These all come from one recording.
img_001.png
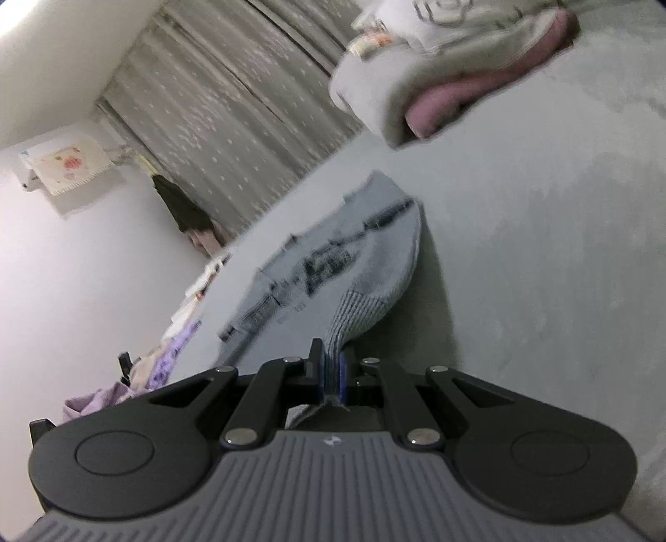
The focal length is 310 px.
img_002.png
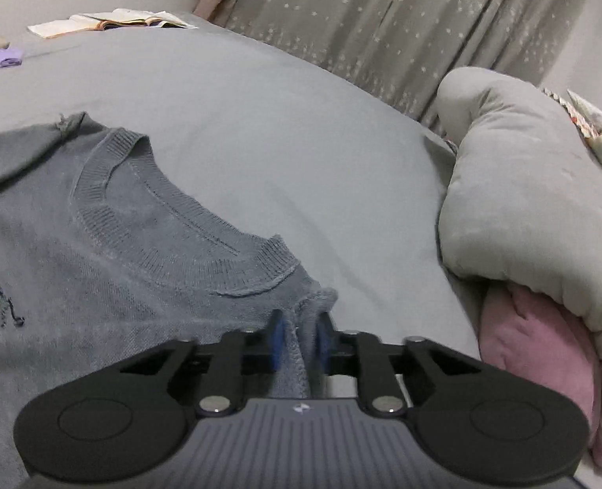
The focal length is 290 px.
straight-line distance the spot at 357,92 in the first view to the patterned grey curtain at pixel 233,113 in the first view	2.09 metres.
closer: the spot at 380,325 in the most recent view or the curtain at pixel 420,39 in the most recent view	The spot at 380,325 in the most recent view.
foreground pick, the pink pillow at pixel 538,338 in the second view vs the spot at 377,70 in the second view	The pink pillow at pixel 538,338 in the second view.
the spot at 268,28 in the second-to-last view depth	1.91 metres.
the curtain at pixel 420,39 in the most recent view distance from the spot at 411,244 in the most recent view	1.93 metres.
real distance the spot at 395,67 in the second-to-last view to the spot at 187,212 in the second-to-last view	2.45 metres.
